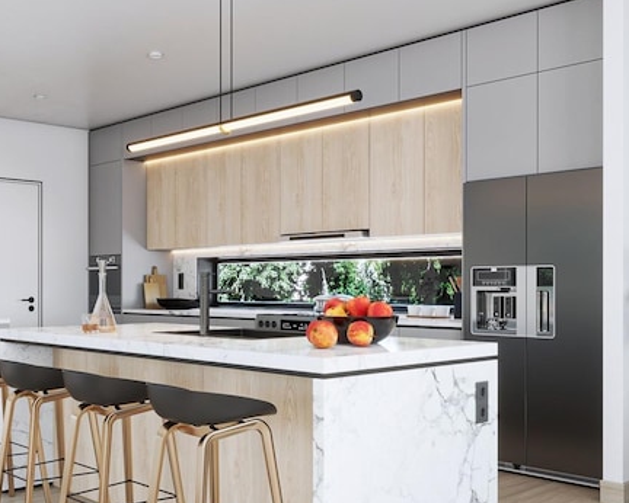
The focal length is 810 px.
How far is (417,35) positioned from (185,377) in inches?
118

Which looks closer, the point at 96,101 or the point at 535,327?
the point at 535,327

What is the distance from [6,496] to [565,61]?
13.0 feet

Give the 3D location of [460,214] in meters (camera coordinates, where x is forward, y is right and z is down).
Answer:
(5.35, 0.94, -0.24)

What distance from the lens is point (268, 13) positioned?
499 cm

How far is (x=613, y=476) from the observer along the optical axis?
4.29m

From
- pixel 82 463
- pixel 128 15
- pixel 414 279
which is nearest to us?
pixel 82 463

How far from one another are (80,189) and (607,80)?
219 inches

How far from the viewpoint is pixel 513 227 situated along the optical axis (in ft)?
16.3

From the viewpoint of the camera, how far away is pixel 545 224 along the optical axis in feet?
15.8

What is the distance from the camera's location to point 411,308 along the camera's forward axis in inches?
239

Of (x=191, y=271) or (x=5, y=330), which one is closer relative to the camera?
(x=5, y=330)

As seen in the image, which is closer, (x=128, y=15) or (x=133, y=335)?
(x=133, y=335)

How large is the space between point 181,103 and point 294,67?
5.08ft

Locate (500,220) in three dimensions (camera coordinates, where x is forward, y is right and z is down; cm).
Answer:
(503, 112, -19)

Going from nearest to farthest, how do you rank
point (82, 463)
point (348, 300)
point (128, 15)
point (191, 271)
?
point (348, 300) → point (82, 463) → point (128, 15) → point (191, 271)

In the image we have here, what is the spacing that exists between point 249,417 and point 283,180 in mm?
4083

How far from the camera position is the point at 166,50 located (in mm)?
5691

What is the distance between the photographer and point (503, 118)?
5.07m

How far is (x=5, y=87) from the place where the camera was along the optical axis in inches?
261

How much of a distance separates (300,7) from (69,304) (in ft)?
15.0

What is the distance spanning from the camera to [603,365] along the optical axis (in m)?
4.46

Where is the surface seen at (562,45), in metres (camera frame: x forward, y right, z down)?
(4.85, 1.43, -1.18)
